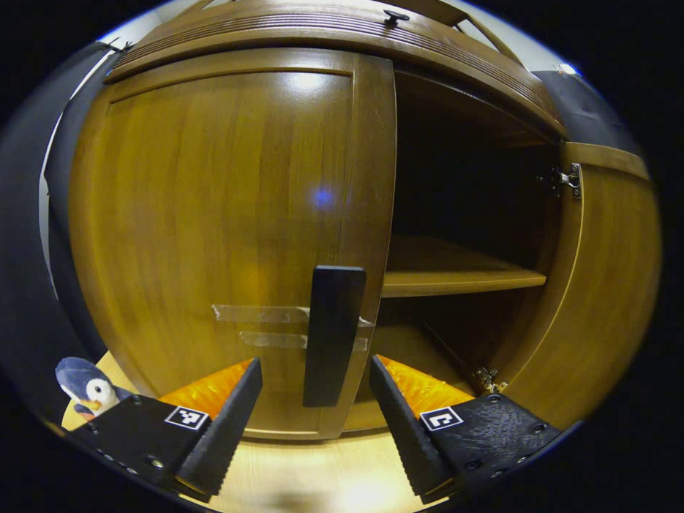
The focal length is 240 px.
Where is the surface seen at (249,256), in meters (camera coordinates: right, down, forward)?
(-0.058, 0.000, 0.139)

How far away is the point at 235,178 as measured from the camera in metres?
0.123

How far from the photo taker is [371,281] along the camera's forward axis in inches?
5.97

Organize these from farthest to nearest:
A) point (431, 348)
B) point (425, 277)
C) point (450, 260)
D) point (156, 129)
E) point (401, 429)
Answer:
point (431, 348), point (450, 260), point (425, 277), point (156, 129), point (401, 429)

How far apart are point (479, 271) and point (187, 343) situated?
11.51 inches

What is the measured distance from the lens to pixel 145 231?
12.1 centimetres

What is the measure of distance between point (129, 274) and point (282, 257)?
13.2 cm

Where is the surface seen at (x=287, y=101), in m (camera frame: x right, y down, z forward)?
(-0.031, -0.108, 0.111)

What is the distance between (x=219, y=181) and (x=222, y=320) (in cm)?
11.1

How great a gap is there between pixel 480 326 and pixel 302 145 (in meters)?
0.419

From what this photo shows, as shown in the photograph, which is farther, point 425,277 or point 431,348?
point 431,348

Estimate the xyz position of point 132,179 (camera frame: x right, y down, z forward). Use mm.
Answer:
(-146, -64, 107)

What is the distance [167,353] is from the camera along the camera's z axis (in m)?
0.155

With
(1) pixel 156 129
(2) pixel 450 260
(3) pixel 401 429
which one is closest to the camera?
(3) pixel 401 429

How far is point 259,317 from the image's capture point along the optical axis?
152 mm

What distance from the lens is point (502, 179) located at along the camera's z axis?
11.74 inches

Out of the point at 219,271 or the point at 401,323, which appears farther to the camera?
the point at 401,323

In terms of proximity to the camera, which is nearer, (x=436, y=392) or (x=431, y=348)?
(x=436, y=392)

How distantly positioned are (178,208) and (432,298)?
538mm

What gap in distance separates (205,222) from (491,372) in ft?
1.511

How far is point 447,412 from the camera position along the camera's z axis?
0.064m

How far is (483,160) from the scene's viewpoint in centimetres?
33.1

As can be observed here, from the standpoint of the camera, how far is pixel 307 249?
0.142 m
